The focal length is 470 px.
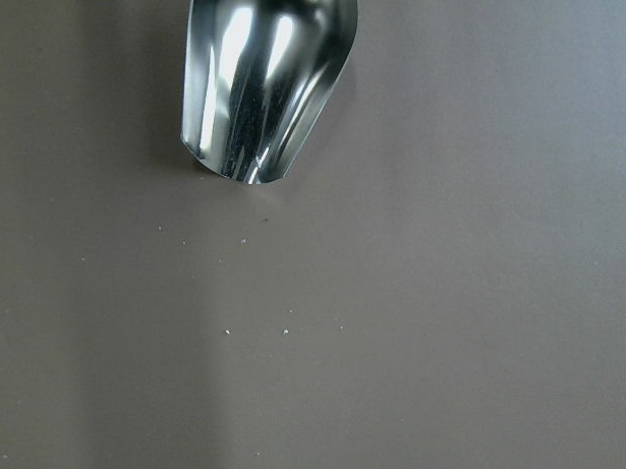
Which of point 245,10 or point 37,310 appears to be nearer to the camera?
point 245,10

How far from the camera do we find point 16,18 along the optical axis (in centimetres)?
30.2

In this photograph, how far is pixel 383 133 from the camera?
316mm

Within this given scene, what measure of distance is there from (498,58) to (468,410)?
0.243 meters

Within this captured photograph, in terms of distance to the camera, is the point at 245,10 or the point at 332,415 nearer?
the point at 245,10

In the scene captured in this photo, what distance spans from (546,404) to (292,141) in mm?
255

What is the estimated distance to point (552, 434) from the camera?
1.092 ft

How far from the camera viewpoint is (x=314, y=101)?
28.7 centimetres

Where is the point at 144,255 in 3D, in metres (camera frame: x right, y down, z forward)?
(-0.112, 0.014, 0.314)

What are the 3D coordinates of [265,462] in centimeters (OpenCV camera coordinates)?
(-3.3, 15.8, 32.5)

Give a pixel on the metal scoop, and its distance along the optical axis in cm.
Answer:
(264,84), 29.0 cm

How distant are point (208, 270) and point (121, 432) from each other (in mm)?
126

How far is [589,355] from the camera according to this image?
331 millimetres

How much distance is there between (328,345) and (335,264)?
0.056m

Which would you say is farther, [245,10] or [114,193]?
[114,193]

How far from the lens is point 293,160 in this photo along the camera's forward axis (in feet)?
1.032

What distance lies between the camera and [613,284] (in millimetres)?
329

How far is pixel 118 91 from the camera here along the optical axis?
0.308m
